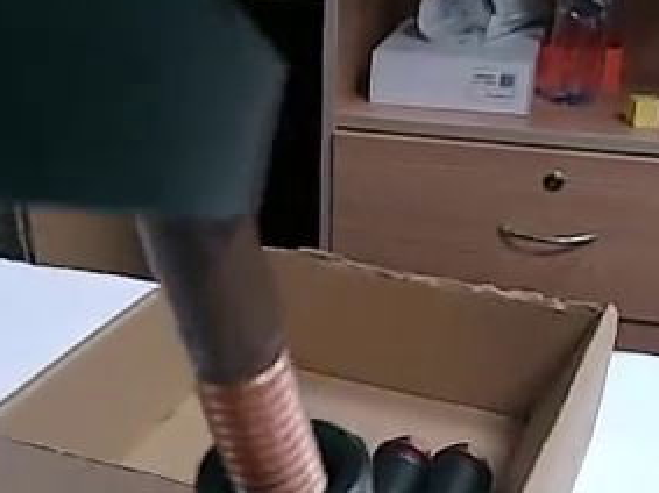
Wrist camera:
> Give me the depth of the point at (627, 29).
155 cm
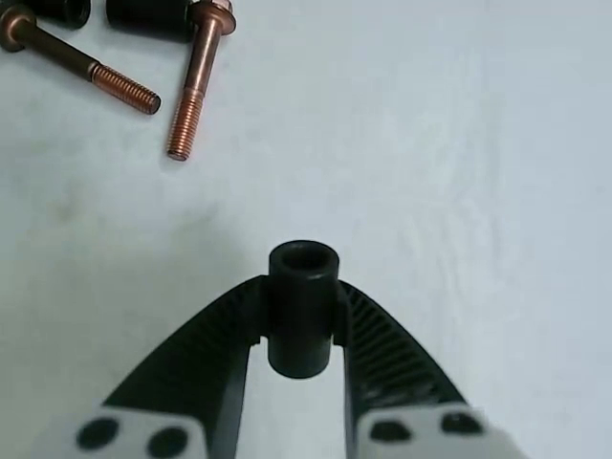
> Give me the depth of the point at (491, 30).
22 cm
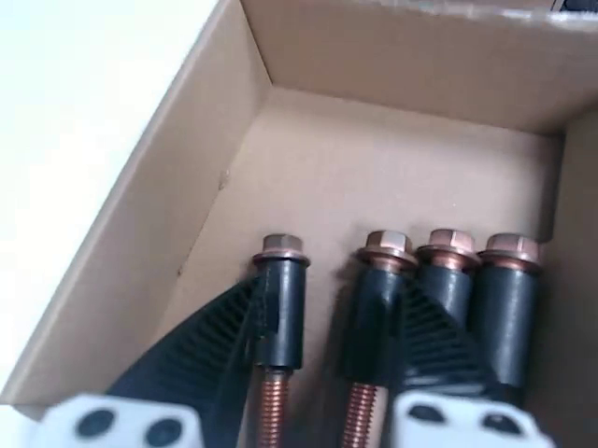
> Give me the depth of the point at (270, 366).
14 cm
